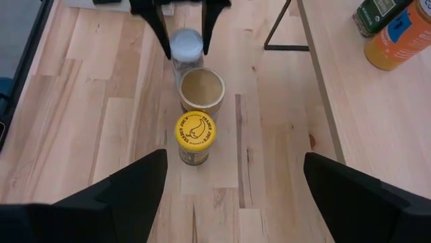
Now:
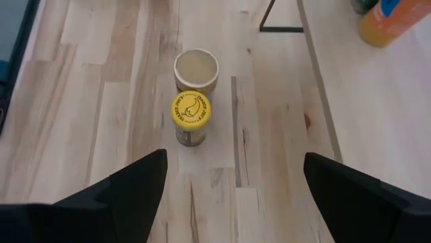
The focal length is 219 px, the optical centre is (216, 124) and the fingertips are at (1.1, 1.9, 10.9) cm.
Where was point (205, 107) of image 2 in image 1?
[210, 128]
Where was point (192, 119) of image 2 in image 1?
[197, 140]
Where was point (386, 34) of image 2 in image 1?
[393, 58]
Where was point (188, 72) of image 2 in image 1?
[194, 92]
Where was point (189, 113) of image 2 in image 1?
[194, 134]
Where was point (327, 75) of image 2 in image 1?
[333, 93]
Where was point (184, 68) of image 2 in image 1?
[189, 88]
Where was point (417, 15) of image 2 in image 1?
[424, 42]
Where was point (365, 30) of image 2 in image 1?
[372, 53]
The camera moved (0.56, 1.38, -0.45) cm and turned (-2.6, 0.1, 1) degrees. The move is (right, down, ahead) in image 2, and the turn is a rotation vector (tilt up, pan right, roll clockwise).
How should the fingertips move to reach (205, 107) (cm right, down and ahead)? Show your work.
Same point in image 1: (210, 128)
Lens distortion: small
Without the rotation = (210, 128) rotated by (2.6, -0.1, -1) degrees = (210, 118)
Disparity in y = 118 - 107 = 11 px
Pixels from centre = 118 - 124 = -6 px
Depth = (focal length × move down - pixels from centre × move ahead) / disparity = (219 × 1.38 - (-6) × (-0.45)) / 11 = (302.22 - 2.7) / 11 = 299.52 / 11 = 27.2 cm
Right of the camera ≈ -1.5 cm
Down from the camera ≈ -2.0 cm
From the fingertips = (right, down, depth) - fingertips = (-1.5, -2.0, 27.2) - (1.1, 1.9, 10.9) = (-2.6, -3.9, 16.3) cm
Is that point where the fingertips would close? no
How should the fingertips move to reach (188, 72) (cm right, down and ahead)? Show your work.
Same point in image 1: (194, 92)
Lens distortion: small
Without the rotation = (194, 92) rotated by (2.6, -0.1, -1) degrees = (193, 82)
Disparity in y = 82 - 72 = 10 px
Pixels from centre = 82 - 124 = -42 px
Depth = (focal length × move down - pixels from centre × move ahead) / disparity = (219 × 1.38 - (-42) × (-0.45)) / 10 = (302.22 - 18.9) / 10 = 283.32 / 10 = 28.3 cm
Right of the camera = (x - centre x) × depth / focal length = (188 - 216) × 28.3 / 219 = -3.6 cm
Down from the camera = (y - centre y) × depth / focal length = (72 - 124) × 28.3 / 219 = -6.7 cm
From the fingertips = (right, down, depth) - fingertips = (-3.6, -6.7, 28.3) - (1.1, 1.9, 10.9) = (-4.7, -8.6, 17.4) cm
Is that point where the fingertips would close? no
